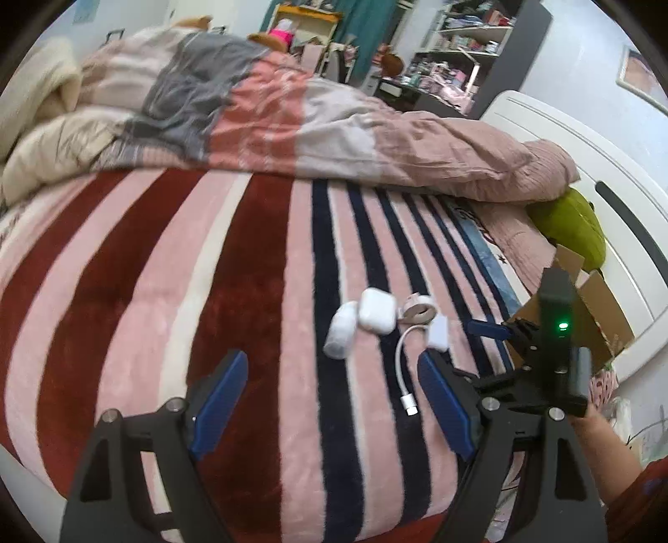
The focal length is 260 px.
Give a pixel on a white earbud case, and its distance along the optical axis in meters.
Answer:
(377, 310), 0.272 meters

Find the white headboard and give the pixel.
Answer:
(606, 167)

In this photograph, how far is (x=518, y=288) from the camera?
466mm

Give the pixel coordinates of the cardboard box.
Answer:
[593,309]

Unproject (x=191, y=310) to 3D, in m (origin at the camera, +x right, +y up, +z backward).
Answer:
(-0.128, -0.025, -0.206)

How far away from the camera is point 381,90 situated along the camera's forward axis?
5.618 ft

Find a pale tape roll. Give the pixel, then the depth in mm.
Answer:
(419,309), 277 mm

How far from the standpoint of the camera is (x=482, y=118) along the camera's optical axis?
1.110 metres

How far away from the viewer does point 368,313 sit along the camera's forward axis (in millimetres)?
267

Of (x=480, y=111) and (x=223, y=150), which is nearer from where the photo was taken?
(x=223, y=150)

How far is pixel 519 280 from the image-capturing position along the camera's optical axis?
0.492m

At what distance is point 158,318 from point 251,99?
1.283 feet

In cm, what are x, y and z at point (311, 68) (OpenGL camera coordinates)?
(-20.3, 196.6, -173.2)

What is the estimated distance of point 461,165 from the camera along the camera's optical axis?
1.563 ft

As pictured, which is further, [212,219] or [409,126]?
[409,126]

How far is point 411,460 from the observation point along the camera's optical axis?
18.1cm

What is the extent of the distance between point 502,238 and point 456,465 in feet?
1.887

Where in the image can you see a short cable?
[439, 334]

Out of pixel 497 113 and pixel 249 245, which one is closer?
pixel 249 245

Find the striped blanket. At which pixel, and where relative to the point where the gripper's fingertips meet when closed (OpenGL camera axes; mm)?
[208,271], offset (-127, 47, -110)

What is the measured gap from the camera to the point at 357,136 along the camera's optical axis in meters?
0.432

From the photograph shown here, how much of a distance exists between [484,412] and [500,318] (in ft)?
1.270

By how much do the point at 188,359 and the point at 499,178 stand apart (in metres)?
0.673
